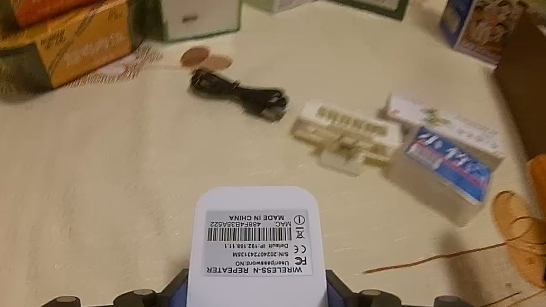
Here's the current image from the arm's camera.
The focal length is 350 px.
**Question:** In the camera's image, would moving the white plastic clip straight to the left head it toward the white wireless repeater?
Options: no | yes
**Answer:** yes

**Question:** At a constant speed, which of the white wireless repeater or the white plastic clip would the camera reach later if heading straight for it?
Options: the white wireless repeater | the white plastic clip
**Answer:** the white plastic clip

**Question:** If the photo were rotated 360 degrees, which side would the white medicine box seen at (443,118) end up on, right or left?
Options: left | right
**Answer:** right

**Question:** Copying the photo's arrangement of the white plastic clip and the white wireless repeater onto a shelf, which side would the white plastic clip occupy, left or right?
Options: right | left
**Answer:** right

**Question:** If each half of the frame held a separate inventory, which half's inventory, right or left, would contain the blue-labelled box seen at (447,170)?
Options: left | right
**Answer:** right

**Question:** If I tell someone to run a cable straight from the camera to one object, which needs more cable, the white wireless repeater or the white plastic clip?
Options: the white plastic clip | the white wireless repeater
**Answer:** the white plastic clip

